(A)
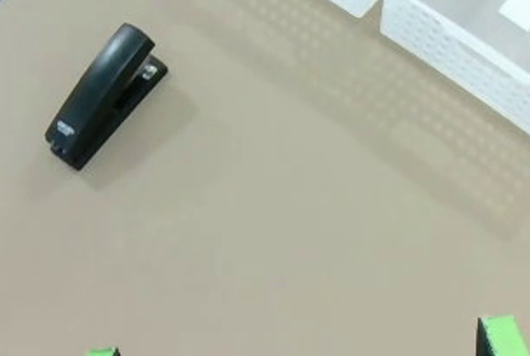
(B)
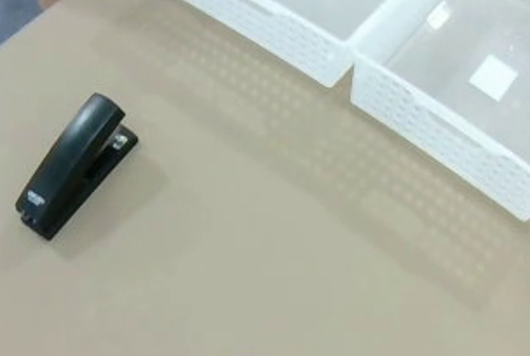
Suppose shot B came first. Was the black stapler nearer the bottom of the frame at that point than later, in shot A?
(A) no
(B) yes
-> B
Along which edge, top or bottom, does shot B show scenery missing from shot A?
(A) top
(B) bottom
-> A
